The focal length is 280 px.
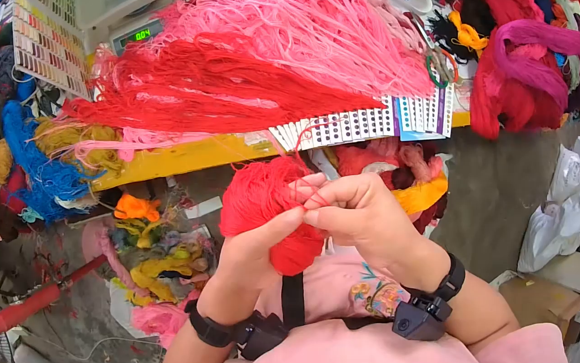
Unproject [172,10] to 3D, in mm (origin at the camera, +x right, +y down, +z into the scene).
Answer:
(-261, -375, 497)

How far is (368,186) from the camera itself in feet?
0.736

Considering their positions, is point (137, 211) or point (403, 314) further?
point (137, 211)

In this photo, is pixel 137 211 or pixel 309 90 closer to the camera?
pixel 309 90

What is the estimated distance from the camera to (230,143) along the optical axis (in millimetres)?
604

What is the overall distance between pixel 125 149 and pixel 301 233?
502mm

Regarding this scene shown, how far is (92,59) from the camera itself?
21.10 inches

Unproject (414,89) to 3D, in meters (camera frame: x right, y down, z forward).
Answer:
(0.308, -0.224, 0.615)

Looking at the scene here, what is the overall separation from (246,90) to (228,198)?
0.358 m

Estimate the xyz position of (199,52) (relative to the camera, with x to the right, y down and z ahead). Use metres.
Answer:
(-0.169, -0.237, 0.462)

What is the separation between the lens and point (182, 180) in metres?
1.147

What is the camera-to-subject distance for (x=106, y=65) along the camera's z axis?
51.4 centimetres

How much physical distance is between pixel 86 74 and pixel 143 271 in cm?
81.0

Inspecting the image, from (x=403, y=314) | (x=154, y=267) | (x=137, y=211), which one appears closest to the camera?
(x=403, y=314)

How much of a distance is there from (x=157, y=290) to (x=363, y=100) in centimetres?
108.2

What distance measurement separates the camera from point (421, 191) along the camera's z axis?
36.20 inches

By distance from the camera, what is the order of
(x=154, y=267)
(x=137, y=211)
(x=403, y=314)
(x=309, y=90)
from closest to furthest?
(x=403, y=314)
(x=309, y=90)
(x=137, y=211)
(x=154, y=267)

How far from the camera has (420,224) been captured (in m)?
0.990

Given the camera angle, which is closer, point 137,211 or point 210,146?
point 210,146

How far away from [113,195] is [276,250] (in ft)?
2.684

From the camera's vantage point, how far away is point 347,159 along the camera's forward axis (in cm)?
109.7

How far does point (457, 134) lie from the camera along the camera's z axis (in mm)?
1325

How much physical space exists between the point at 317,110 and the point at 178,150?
321 millimetres
